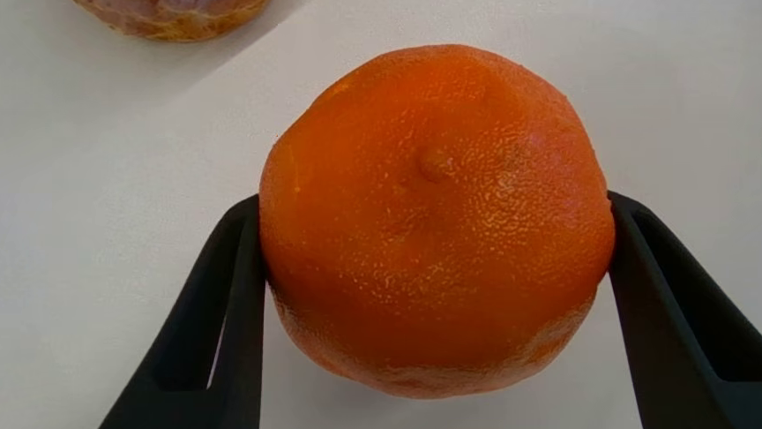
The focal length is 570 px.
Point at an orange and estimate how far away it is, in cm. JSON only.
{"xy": [439, 222], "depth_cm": 8.8}
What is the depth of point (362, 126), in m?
0.09
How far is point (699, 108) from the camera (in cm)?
18.0
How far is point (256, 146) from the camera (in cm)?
16.8
